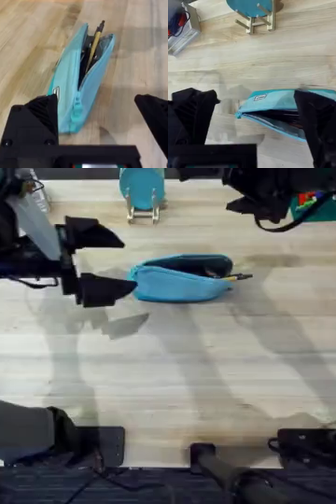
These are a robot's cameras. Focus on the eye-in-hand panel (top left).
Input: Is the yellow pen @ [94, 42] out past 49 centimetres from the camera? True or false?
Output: false
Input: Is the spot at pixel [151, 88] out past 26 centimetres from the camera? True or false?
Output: true
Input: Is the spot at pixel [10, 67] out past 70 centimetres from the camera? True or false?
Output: false
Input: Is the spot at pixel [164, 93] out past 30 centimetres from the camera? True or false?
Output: true
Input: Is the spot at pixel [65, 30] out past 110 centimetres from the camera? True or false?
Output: false
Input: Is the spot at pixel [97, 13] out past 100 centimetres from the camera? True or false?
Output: false
